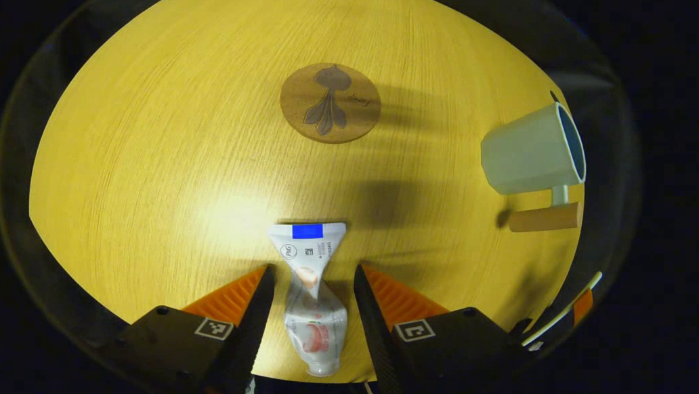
what is distance of the spot at (206, 310) to the camera
(Unit: centimetres) Number only.
Answer:
7.3
Out of the spot at (260, 74) and the spot at (427, 304), which is closer in?
Answer:
spot at (427, 304)
What distance is the spot at (272, 129) from the camera at (centimetres)? Number only.
Answer:
13.6
